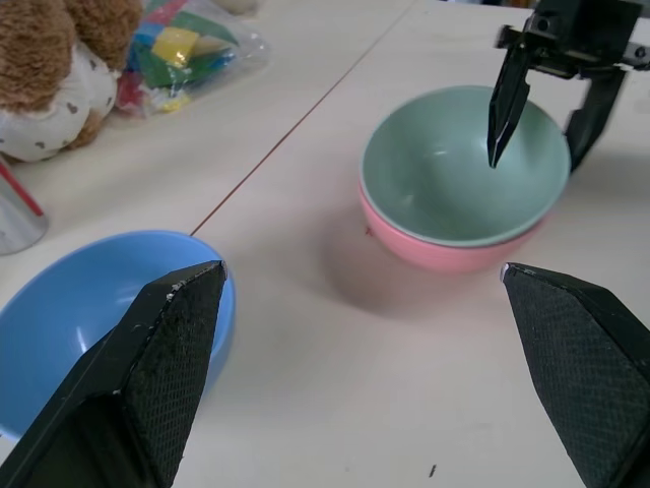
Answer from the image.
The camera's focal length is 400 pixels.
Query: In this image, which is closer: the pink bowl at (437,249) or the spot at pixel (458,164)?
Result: Pretty sure it's the pink bowl at (437,249).
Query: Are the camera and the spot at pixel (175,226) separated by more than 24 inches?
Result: No
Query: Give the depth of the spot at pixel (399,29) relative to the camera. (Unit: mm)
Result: Around 569 millimeters.
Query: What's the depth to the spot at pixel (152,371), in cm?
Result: 6.3 centimeters or so.
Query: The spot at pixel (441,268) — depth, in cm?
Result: That's 25.2 centimeters.
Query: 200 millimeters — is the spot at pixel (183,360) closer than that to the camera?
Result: Yes
